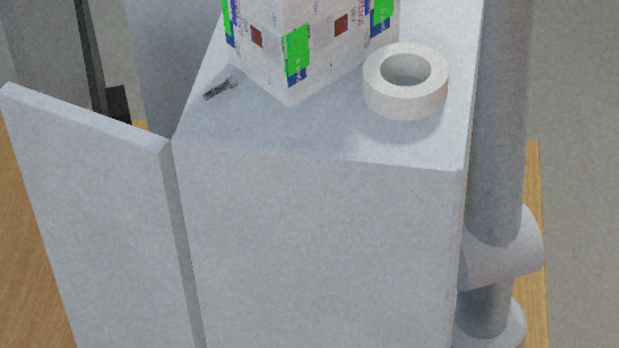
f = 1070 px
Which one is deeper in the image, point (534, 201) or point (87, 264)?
point (534, 201)
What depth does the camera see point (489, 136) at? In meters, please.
1.13
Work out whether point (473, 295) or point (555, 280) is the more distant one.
point (555, 280)
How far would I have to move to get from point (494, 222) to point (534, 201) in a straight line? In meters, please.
0.37
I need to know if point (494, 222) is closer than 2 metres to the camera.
yes
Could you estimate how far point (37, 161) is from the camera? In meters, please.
0.74
